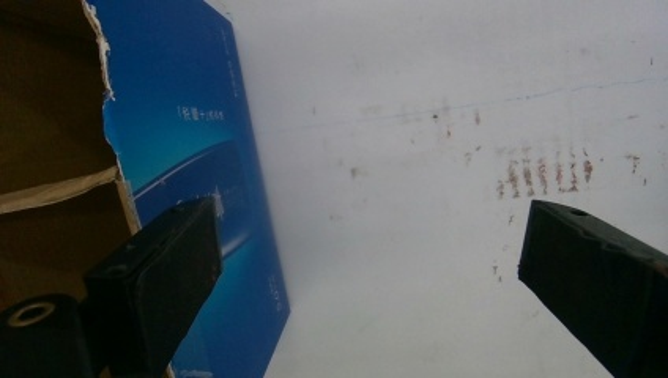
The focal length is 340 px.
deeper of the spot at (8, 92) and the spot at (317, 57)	The spot at (317, 57)
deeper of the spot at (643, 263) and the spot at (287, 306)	The spot at (287, 306)
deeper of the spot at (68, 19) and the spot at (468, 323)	The spot at (468, 323)
